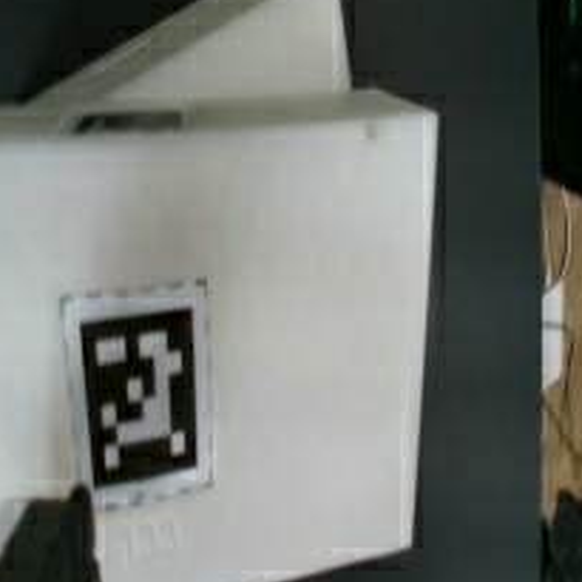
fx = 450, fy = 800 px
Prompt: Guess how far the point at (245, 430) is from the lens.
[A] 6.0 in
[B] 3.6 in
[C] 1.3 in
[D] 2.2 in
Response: B

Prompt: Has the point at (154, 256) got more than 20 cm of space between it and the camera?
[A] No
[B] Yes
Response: A

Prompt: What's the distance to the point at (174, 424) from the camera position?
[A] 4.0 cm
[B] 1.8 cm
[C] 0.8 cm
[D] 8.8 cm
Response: D

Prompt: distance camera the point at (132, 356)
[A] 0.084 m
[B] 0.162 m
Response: A

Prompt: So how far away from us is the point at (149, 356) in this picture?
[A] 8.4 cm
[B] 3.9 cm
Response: A

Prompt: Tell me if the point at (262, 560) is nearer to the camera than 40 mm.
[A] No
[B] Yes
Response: A

